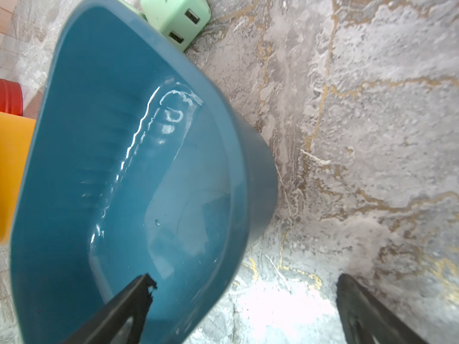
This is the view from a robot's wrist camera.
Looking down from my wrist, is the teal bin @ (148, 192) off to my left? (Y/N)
Y.
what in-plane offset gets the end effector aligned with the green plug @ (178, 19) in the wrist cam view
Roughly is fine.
Left by 5 cm, then up by 12 cm.
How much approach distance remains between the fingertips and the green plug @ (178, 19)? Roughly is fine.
10 cm.
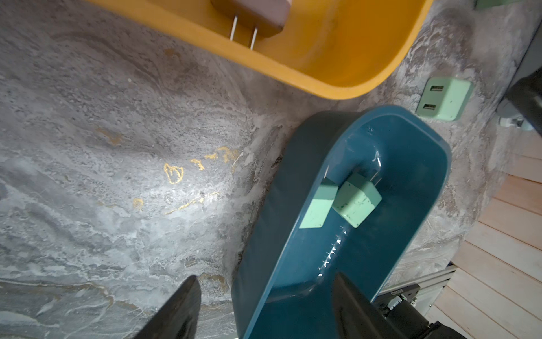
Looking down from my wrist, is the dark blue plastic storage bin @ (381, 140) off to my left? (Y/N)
N.
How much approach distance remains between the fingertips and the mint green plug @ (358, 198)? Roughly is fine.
10 cm.
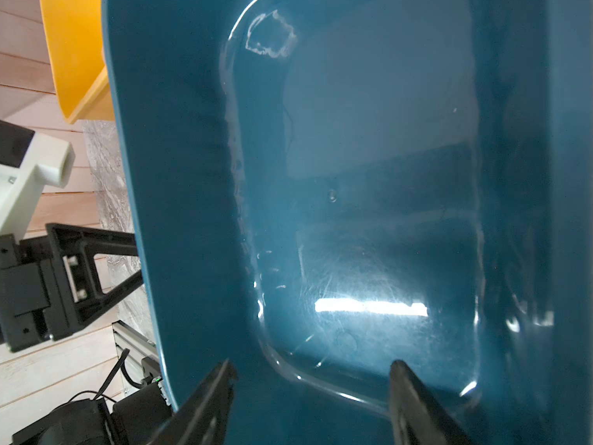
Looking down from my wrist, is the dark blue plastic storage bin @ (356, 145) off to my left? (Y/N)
N.
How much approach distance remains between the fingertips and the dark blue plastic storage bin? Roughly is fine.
8 cm.
